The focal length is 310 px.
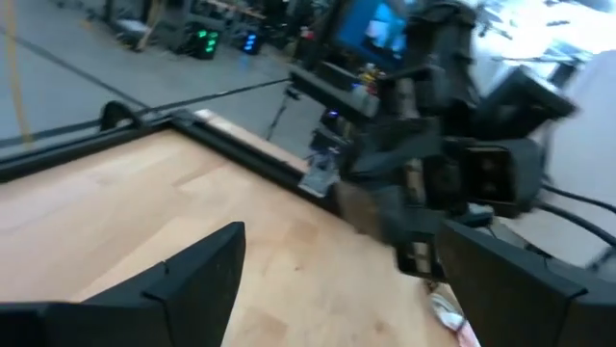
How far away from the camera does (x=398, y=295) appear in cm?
47.1

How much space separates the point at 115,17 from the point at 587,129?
14.954 feet

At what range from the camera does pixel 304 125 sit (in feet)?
12.590

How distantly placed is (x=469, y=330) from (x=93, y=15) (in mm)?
4855

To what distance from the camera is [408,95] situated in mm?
261

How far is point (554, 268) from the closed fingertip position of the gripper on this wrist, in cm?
6.0

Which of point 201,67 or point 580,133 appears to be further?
point 201,67

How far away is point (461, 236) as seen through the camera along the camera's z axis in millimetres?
90

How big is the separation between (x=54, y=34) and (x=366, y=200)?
12.742ft

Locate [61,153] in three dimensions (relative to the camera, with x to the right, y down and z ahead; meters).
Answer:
(-0.316, -0.029, 0.391)

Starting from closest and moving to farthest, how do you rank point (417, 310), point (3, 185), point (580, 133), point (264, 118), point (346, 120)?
point (3, 185), point (580, 133), point (417, 310), point (346, 120), point (264, 118)

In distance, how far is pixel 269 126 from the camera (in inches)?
130.65

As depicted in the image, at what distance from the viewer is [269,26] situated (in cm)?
564.8

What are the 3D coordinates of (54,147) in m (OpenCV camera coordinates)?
(-0.324, -0.037, 0.390)

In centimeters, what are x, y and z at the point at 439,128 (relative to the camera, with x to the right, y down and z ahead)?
(9.7, -3.6, 23.5)

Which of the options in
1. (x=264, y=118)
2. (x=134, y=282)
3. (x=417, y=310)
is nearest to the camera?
(x=134, y=282)

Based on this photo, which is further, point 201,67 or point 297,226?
point 201,67

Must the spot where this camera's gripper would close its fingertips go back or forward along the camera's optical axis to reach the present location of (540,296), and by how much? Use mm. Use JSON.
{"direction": "back", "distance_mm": 46}

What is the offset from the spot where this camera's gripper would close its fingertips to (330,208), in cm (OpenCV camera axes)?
(2.8, 4.1, 48.4)

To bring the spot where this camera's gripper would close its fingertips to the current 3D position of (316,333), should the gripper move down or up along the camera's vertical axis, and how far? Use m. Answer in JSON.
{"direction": "down", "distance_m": 0.156}

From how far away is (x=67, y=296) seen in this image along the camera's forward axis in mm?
268

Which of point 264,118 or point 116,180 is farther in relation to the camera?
point 264,118

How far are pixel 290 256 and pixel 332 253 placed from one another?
81mm

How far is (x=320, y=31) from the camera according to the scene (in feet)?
3.295

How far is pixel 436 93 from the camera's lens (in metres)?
0.241

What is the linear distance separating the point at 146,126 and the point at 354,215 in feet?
1.480

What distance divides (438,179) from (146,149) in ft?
1.481
